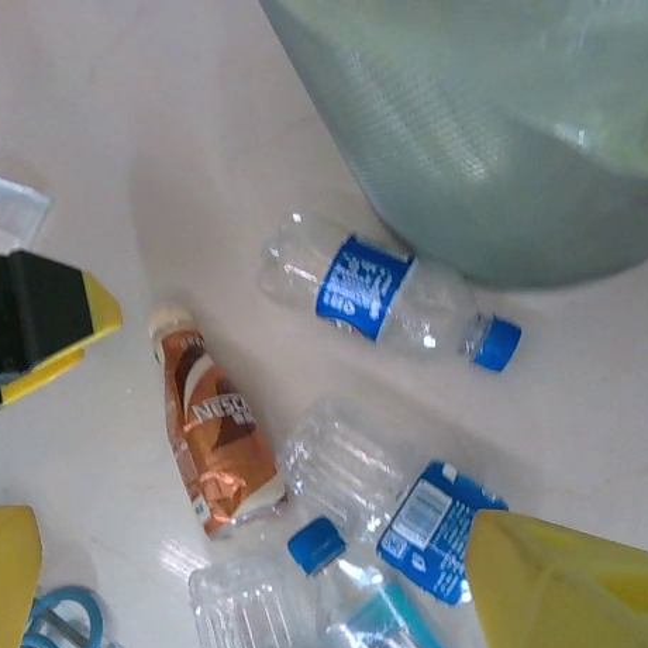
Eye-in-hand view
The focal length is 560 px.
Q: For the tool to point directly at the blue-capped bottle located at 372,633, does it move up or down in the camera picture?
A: down
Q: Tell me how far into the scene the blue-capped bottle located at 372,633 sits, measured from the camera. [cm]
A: approx. 30.5 cm
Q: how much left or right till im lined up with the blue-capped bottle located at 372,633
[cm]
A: 6.7 cm right
